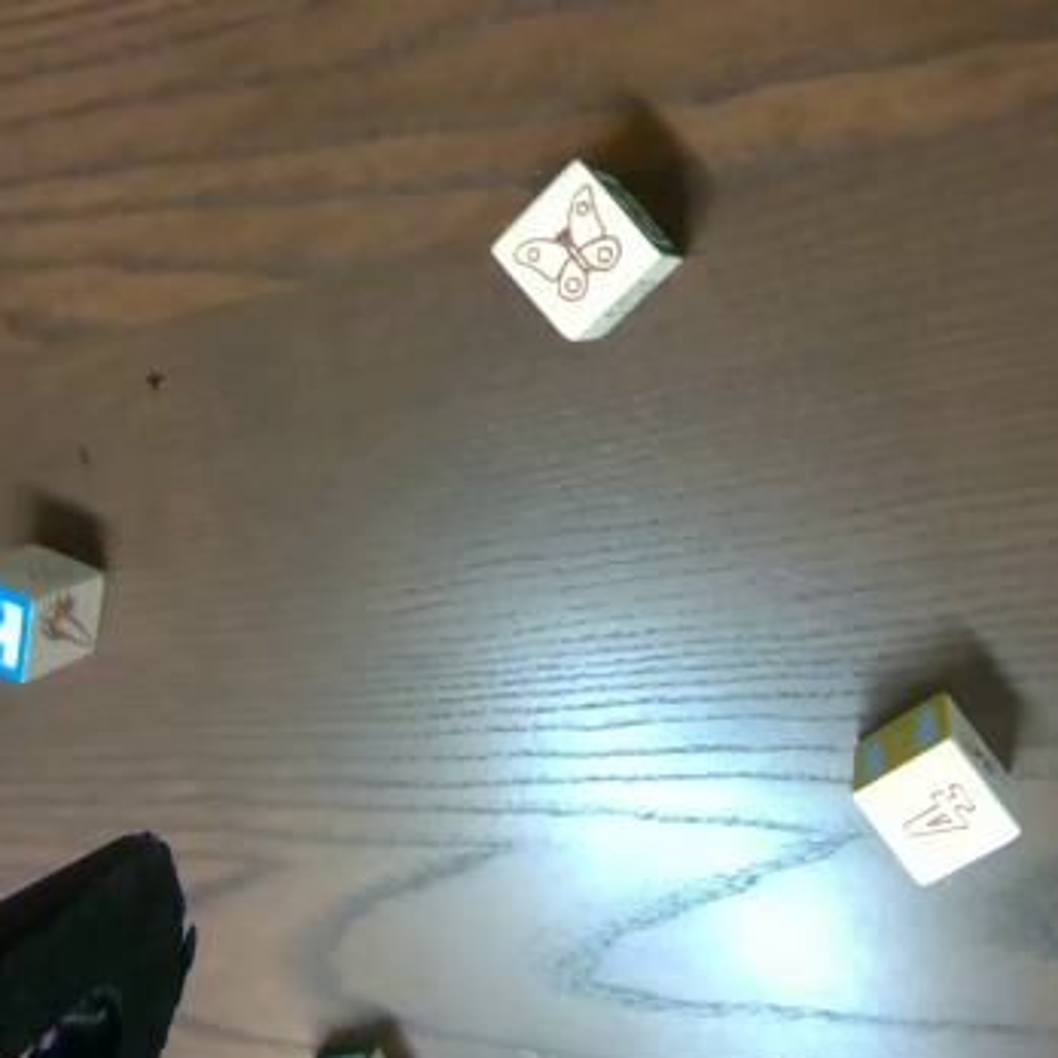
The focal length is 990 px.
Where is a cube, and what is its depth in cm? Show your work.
Pixel: (586, 254)
Opposite edges: (531, 301), (636, 203)
Size in pixels = sqrt((636 - 531)**2 + (301 - 203)**2) = 144 px
True size ~ 3.3 cm
Depth = focal length * true size / size in pixels = 990 * 3.3 / 144 = 22.7 cm
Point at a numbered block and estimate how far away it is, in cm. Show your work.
Pixel: (25, 596)
Opposite edges: (24, 547), (24, 681)
Size in pixels = 681 - 547 = 134 px
True size ~ 4.3 cm
Depth = focal length * true size / size in pixels = 990 * 4.3 / 134 = 31.8 cm
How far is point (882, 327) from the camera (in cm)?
24.7
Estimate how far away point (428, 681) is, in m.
0.302
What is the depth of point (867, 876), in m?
0.284
